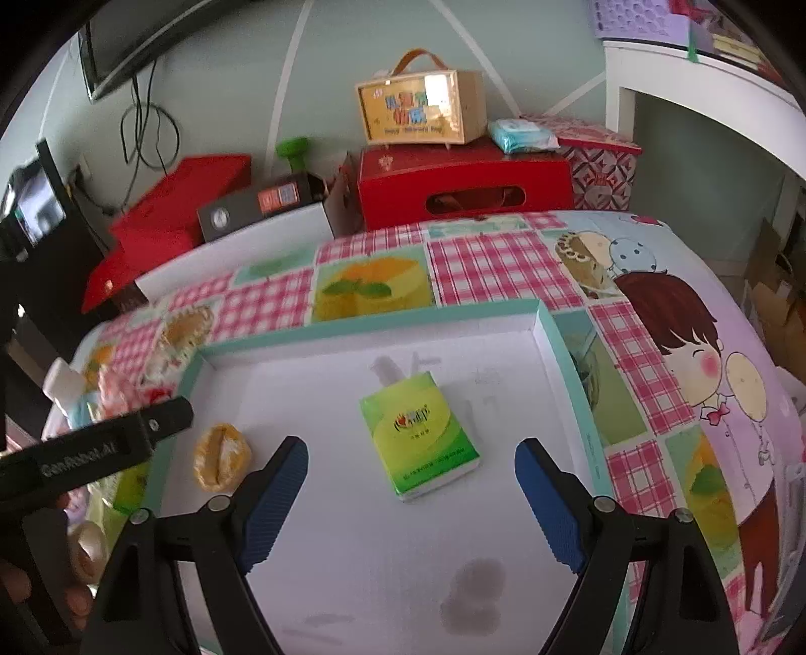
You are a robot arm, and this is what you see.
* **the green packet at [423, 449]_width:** 1.8 inches
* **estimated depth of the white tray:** 5.4 inches
